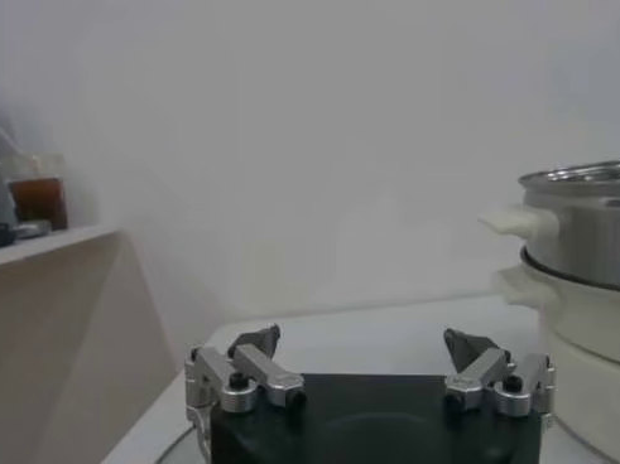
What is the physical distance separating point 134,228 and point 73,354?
279 mm

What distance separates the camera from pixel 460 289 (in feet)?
2.26

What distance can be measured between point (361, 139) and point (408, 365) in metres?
0.36

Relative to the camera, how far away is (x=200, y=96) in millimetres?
708

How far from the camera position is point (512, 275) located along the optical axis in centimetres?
36.5

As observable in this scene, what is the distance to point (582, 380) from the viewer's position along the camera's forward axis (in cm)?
30.2

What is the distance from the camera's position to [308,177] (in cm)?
70.0

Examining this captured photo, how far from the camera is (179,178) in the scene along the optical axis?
2.408 feet

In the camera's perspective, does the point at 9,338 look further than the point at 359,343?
Yes

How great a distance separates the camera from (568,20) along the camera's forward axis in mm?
606

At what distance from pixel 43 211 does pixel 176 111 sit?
0.26 metres

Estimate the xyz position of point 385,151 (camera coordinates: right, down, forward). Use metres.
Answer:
(0.125, -0.131, 0.675)

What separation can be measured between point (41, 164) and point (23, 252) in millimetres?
194

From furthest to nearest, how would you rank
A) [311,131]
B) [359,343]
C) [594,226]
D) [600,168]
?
[311,131]
[359,343]
[600,168]
[594,226]

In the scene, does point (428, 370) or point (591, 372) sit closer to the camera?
point (591, 372)

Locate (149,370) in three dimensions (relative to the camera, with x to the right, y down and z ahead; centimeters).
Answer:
(-29.8, 25.9, 80.1)

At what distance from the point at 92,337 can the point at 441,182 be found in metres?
0.69

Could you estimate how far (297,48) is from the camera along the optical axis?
67.3 cm

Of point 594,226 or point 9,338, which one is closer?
point 594,226

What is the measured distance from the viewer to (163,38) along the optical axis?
70.3 centimetres

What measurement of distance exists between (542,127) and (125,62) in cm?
68.8

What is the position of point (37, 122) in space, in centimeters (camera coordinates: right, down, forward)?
(-46.6, -18.7, 75.7)

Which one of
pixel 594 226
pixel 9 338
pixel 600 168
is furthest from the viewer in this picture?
pixel 9 338
